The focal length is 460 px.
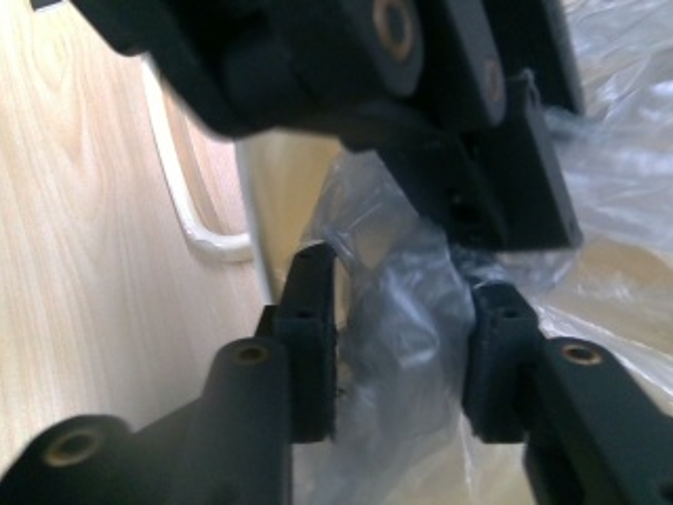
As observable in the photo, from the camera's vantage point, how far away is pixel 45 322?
24.5cm

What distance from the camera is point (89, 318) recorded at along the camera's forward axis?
9.65 inches

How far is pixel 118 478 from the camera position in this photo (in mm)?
53

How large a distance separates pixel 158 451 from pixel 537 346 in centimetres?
5.9

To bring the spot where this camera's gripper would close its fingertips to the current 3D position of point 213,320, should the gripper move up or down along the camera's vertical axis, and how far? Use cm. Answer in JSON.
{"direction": "down", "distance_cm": 3.0}

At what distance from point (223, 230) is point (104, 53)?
6.23 inches

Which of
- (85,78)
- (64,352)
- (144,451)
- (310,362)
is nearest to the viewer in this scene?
(144,451)

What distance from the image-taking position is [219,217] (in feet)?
0.862

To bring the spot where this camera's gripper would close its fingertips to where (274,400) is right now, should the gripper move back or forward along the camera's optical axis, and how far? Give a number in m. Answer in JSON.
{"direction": "back", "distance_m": 0.052}

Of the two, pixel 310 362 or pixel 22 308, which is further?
pixel 22 308

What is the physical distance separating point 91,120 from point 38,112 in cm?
3.6

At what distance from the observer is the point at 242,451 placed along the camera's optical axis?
52mm

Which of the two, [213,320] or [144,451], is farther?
[213,320]

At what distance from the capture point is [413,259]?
0.091 m

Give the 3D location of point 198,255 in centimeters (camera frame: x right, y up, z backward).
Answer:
(-7.6, -0.2, -25.5)

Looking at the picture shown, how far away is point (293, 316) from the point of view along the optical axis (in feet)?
0.255

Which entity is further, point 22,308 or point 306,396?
point 22,308

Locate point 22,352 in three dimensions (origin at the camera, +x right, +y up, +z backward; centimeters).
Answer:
(-16.4, -5.2, -24.0)

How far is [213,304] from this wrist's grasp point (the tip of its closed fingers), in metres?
0.156

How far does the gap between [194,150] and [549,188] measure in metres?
0.230

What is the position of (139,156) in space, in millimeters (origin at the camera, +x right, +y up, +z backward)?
(-119, 58, -278)

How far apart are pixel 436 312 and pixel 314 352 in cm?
2.6

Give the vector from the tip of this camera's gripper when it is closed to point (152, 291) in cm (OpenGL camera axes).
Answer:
(-11.1, -1.5, -13.7)

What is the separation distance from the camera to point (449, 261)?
0.295 feet

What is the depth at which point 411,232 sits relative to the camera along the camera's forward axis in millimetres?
93

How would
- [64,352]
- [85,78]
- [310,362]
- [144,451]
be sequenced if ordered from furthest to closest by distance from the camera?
1. [85,78]
2. [64,352]
3. [310,362]
4. [144,451]

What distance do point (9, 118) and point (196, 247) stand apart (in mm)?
157
